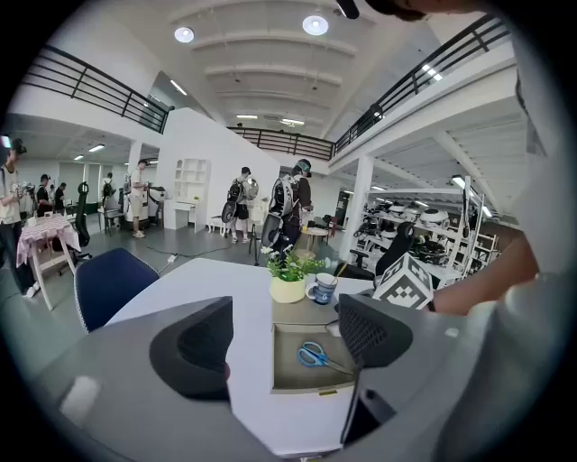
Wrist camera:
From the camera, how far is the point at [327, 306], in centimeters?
The point at [327, 306] sits about 41.8 centimeters away.
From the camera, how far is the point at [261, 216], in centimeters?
The point at [261, 216] sits about 348.5 centimeters away.
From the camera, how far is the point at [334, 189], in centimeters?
The point at [334, 189] sits about 564.1 centimeters away.
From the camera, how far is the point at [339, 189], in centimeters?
The point at [339, 189] sits about 565.4 centimeters away.
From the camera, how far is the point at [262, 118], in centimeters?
The point at [262, 118] sits about 637.6 centimeters away.
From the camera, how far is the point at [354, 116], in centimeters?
The point at [354, 116] sits about 452.8 centimeters away.
